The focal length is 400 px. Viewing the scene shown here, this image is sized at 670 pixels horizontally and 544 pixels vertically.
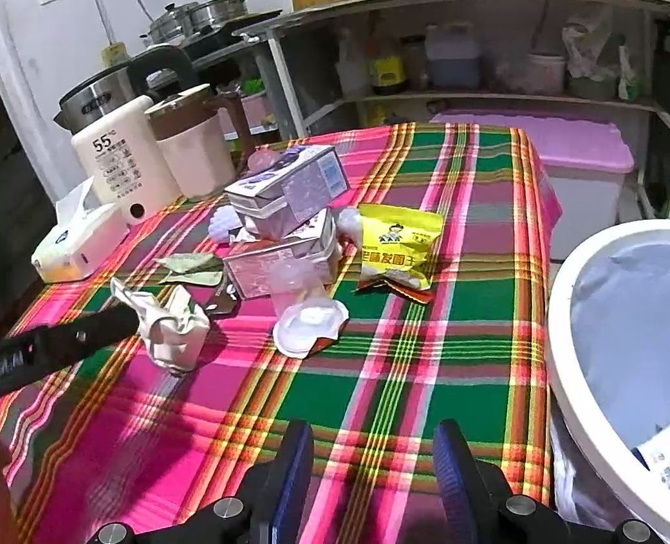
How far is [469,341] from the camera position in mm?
194

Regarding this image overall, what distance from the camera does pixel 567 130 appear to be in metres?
0.85

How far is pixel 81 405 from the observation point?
0.24m

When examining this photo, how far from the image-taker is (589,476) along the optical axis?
13.9 cm

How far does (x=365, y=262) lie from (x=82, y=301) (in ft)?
1.06

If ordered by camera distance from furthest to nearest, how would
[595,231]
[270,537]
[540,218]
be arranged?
[595,231] > [540,218] > [270,537]

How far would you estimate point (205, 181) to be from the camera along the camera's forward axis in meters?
0.47

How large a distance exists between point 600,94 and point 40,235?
75.37 inches

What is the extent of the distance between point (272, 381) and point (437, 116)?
3.517 feet

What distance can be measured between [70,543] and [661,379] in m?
0.43

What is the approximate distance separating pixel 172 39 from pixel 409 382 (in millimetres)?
1541

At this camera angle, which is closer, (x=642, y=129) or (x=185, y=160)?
(x=185, y=160)

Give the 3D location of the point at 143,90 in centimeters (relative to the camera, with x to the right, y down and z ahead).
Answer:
(-26.3, -25.8, 46.0)

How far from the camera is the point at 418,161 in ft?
1.29

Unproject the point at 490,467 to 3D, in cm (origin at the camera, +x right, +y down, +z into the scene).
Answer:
(3.9, 4.9, 8.5)

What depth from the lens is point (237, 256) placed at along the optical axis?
258mm

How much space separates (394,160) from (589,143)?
680mm

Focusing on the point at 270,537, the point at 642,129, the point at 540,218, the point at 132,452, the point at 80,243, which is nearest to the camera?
the point at 270,537

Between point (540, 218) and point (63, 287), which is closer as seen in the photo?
point (540, 218)

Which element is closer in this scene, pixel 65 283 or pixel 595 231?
pixel 65 283

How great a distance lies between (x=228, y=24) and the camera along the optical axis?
3.190 feet

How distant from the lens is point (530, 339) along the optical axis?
7.21 inches

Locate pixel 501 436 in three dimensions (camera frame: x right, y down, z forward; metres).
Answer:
(0.071, 0.069, 0.147)
